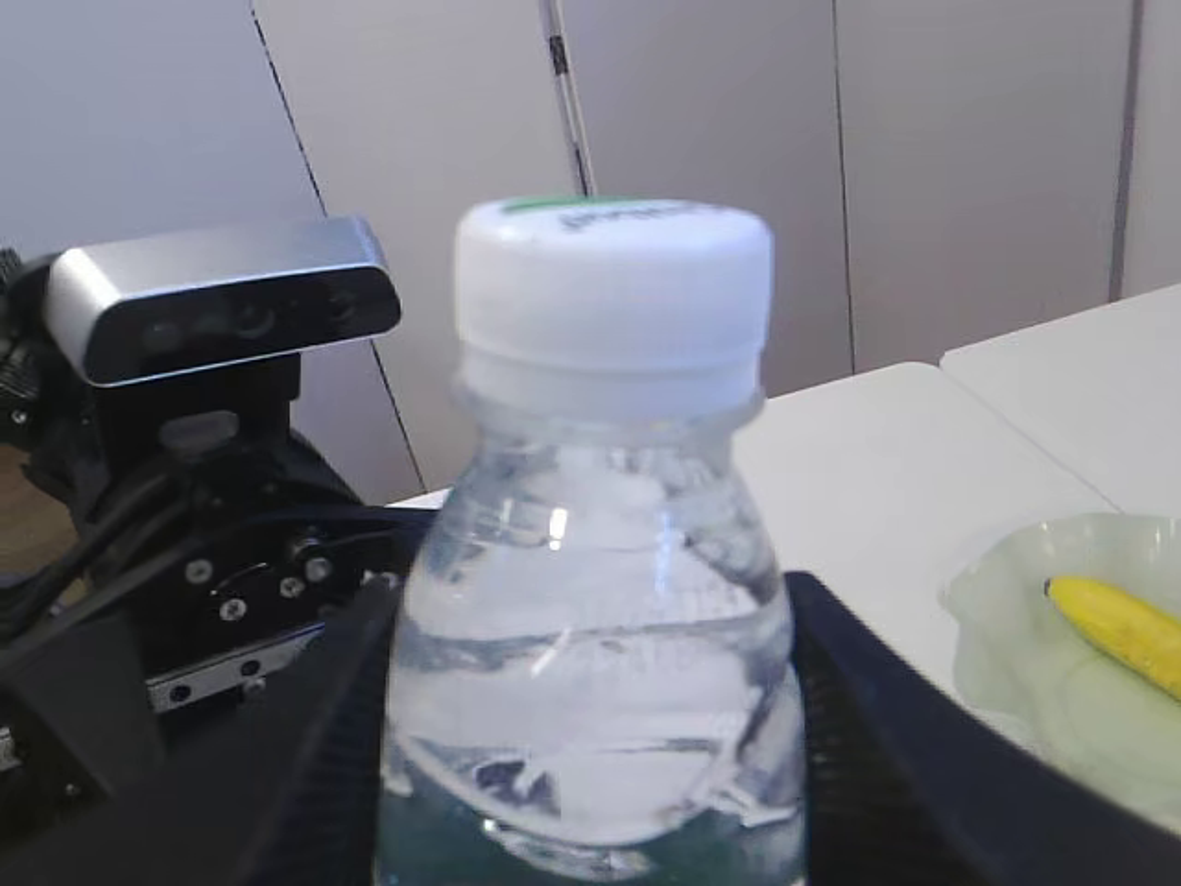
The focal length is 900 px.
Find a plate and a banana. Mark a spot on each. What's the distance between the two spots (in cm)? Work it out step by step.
Plate: at (1006, 611), depth ≈ 56.8 cm
Banana: at (1117, 630), depth ≈ 53.6 cm
Difference in the image plane ≈ 5.1 cm
Depth difference = 56.8 - 53.6 = 3.2 cm
Total distance = sqrt(difference in the image plane^2 + depth difference^2) = sqrt(5.1^2 + 3.2^2) = 6.0 cm
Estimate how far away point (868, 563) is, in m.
0.664
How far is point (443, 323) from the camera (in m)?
1.448
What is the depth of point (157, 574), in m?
0.193
